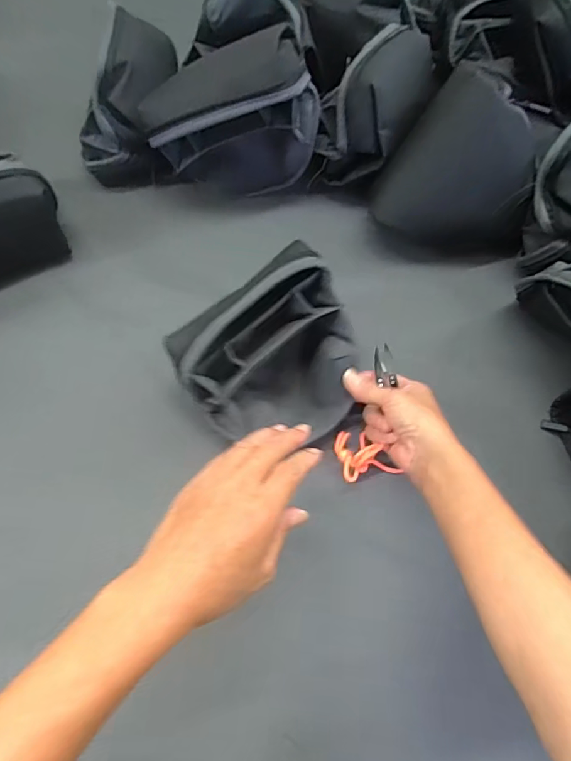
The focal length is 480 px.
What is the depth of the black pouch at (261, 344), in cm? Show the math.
Edges: (178, 383), (329, 270)
Actual span ≈ 17.0 cm
Span in pixels = √((329 - 178)² + (383 - 270)²) = 189 px
Distance = focal length · actual span / span in pixels = 480 · 17.0 / 189 = 43.2 cm
